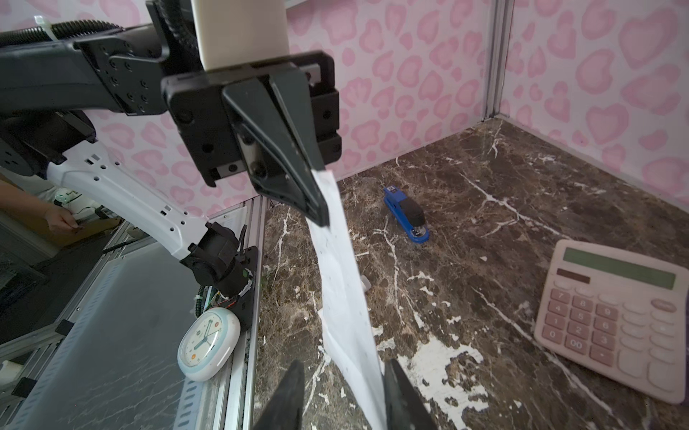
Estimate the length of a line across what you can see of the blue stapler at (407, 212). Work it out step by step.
Actual size: about 13.9 cm
Edges: (389, 186), (427, 240)
Size in the image = sqrt((427 - 389)^2 + (240 - 186)^2) = 66 px
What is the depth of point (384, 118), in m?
0.700
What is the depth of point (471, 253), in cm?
41.8
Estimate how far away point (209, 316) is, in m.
0.432
